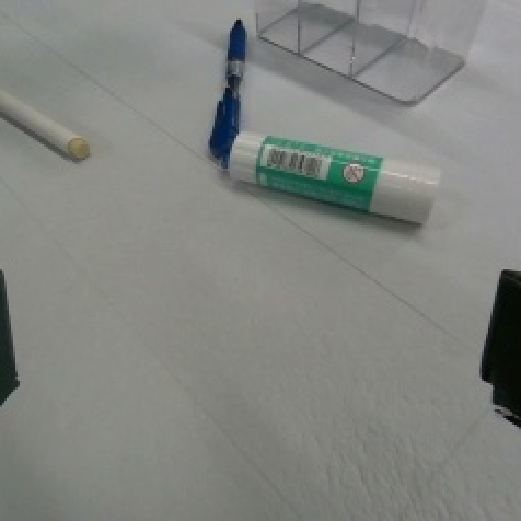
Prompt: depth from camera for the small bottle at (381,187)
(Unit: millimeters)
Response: 211 millimeters or so.

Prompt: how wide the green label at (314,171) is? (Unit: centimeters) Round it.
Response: About 2 centimeters, judging by the image.

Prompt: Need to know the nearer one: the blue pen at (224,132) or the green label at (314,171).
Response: the green label

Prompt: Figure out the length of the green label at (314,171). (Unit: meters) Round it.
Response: 0.05 meters, roughly.

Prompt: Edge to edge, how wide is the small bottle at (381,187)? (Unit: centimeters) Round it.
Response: That'd be about 2 centimeters.

